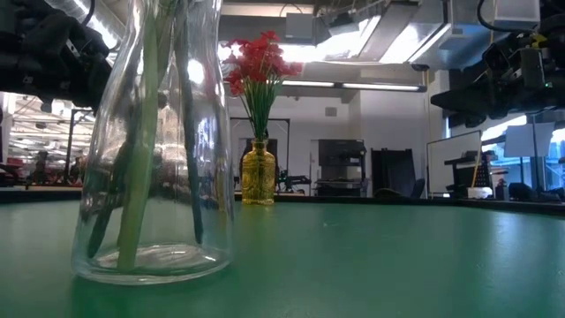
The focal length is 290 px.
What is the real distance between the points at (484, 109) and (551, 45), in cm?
13.2
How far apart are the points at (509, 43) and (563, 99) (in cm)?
10.3
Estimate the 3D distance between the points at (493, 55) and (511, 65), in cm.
4.5
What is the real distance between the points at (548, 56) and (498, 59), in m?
0.06
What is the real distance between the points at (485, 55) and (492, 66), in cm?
2.0
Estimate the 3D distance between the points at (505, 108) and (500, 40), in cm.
9.7
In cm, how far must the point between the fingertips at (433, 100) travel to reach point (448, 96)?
1.9
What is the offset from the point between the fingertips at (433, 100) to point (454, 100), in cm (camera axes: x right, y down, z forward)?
2.1, 0.4, -1.7
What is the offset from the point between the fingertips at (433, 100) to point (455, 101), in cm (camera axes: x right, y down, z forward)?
2.3, 0.5, -1.9
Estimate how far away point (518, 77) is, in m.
0.36
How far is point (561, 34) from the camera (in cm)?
39.7
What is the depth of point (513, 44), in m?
0.40
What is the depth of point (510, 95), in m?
0.39
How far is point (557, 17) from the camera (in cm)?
40.1
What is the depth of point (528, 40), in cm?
38.6
